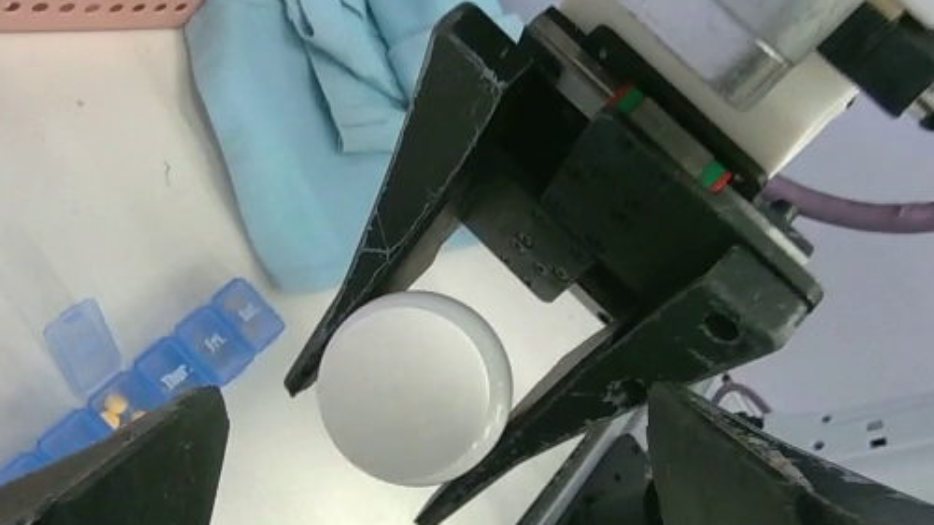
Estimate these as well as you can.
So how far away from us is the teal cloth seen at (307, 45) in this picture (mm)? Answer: 504 mm
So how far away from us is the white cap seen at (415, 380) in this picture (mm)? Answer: 161 mm
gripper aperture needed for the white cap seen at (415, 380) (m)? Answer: 0.043 m
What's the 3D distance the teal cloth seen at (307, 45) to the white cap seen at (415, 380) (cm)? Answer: 40.5 cm
